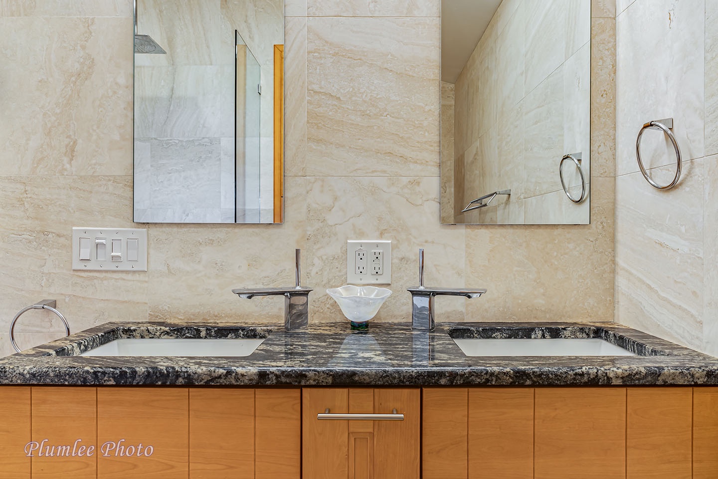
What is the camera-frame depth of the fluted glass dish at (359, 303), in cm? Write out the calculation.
Edges: (326, 290), (391, 294)
True size across the line of sight ≈ 17.9 cm
Size in the image = √((391 - 326)² + (294 - 290)²) = 65 px
Focal length ≈ 460 px
Depth = focal length · true size / size in the image = 460 · 17.9 / 65 = 126.7 cm
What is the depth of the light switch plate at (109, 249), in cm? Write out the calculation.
Edges: (72, 248), (147, 249)
True size across the line of sight ≈ 22.7 cm
Size in the image = √((147 - 72)² + (249 - 248)²) = 75 px
Depth = focal length · true size / size in the image = 460 · 22.7 / 75 = 139.2 cm
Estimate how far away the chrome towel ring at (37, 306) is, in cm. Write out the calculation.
Edges: (9, 339), (66, 320)
True size across the line of sight ≈ 17.6 cm
Size in the image = √((66 - 9)² + (339 - 320)²) = 60 px
Depth = focal length · true size / size in the image = 460 · 17.6 / 60 = 134.9 cm
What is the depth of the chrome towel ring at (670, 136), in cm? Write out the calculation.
Edges: (650, 120), (668, 189)
True size across the line of sight ≈ 17.3 cm
Size in the image = √((668 - 650)² + (189 - 120)²) = 71 px
Depth = focal length · true size / size in the image = 460 · 17.3 / 71 = 112.1 cm
